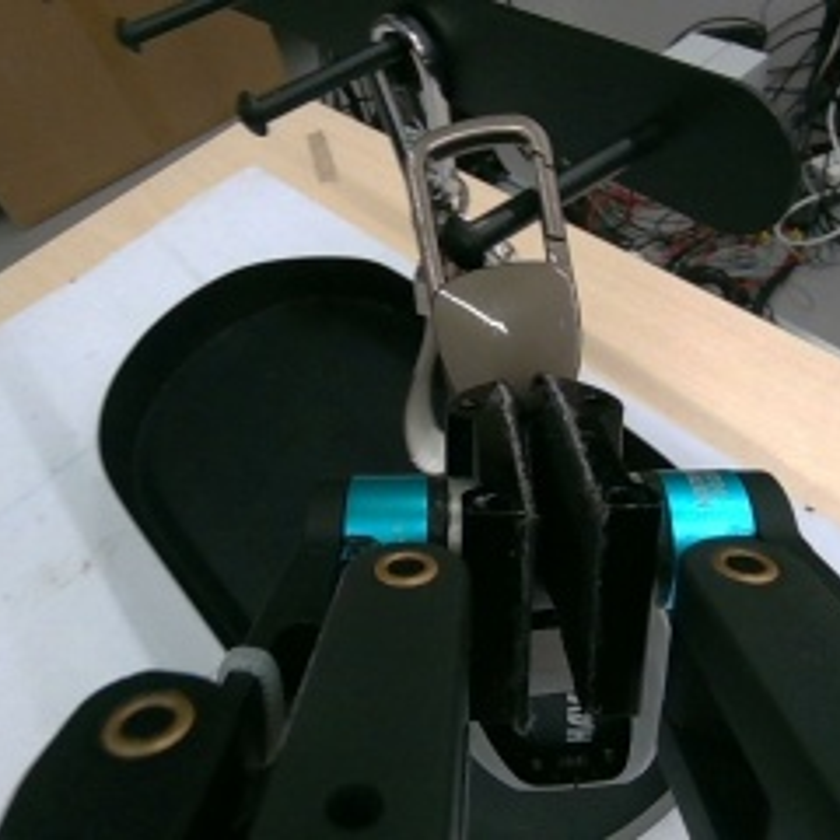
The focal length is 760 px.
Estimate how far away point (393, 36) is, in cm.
15.9
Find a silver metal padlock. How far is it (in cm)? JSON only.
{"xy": [502, 313], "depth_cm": 9.9}
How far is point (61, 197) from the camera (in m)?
1.694
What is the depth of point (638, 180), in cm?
13.1
